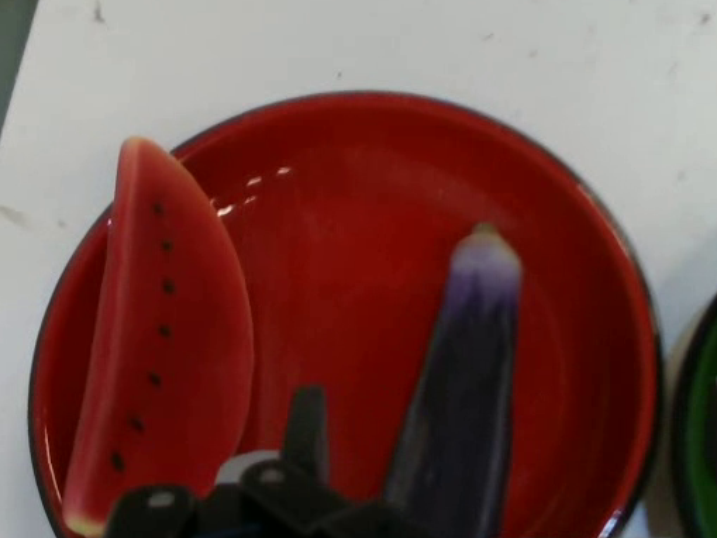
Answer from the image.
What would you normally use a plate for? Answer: Holding or serving food
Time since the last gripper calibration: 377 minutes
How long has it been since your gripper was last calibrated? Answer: It has been 377 minutes since my gripper was last calibrated.
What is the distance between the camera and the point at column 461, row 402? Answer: Approx. 287 mm
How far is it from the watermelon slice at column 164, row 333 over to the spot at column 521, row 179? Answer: Approx. 156 mm
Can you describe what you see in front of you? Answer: I see a watermelon slice and a dark purple eggplant on a round red plate, which sits on a white surface with part of a green dish at the right edge.
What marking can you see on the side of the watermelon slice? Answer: It has a row of small dark seed marks.
